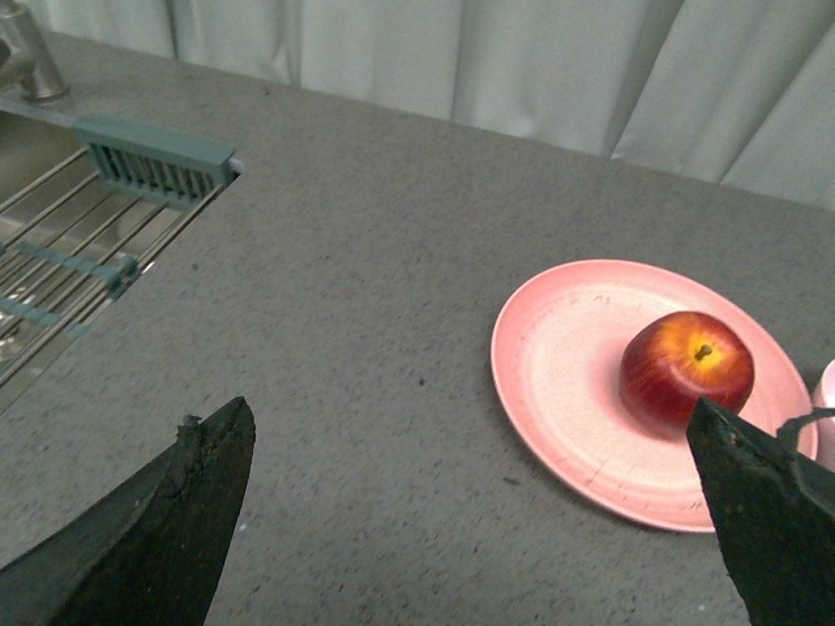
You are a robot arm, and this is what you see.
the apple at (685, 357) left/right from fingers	15.7 cm to the right.
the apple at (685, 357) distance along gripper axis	18.6 cm.
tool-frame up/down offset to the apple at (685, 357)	11.3 cm down.
